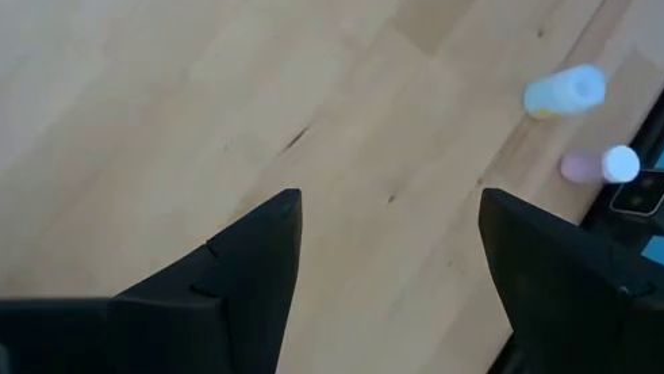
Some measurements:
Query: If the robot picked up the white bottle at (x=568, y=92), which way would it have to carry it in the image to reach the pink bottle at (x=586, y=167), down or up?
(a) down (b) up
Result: a
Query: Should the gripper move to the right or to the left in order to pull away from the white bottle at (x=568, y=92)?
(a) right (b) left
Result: b
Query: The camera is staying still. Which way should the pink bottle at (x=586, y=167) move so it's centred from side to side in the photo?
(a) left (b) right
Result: a
